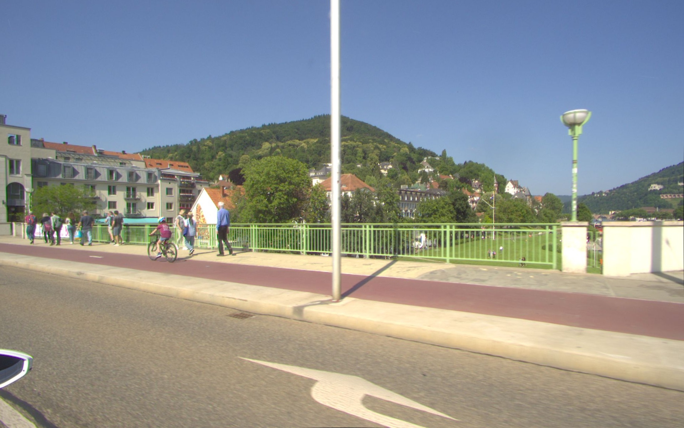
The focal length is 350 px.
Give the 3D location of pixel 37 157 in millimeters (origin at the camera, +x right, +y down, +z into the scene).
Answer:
(-54923, -10938, 62971)

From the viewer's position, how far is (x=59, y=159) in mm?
69667

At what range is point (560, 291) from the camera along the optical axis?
20.1ft

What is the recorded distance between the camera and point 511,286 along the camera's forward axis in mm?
6652

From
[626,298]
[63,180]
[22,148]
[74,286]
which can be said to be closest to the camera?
[626,298]

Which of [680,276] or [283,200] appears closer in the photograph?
[680,276]

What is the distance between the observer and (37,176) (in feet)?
176

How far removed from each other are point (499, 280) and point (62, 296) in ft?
29.0

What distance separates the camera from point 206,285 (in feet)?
23.6

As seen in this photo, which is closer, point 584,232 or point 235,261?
point 584,232

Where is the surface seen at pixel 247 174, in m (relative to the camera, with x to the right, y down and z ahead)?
(-12.66, -5.86, 46.64)

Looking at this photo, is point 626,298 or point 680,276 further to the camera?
point 680,276

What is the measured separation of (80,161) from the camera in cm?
7229

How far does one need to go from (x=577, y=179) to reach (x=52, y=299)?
36.9ft

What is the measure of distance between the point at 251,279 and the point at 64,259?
836 centimetres

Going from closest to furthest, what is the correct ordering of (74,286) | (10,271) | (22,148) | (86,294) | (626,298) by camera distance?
(626,298)
(86,294)
(74,286)
(10,271)
(22,148)

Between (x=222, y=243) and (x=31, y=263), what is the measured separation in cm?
599

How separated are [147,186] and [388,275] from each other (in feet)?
228

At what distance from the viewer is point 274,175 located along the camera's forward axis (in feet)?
132

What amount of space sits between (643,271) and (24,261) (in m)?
17.6

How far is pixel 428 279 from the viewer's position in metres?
7.46

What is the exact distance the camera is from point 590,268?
7593 millimetres

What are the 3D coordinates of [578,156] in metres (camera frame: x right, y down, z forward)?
(5.26, -1.38, 7.80)
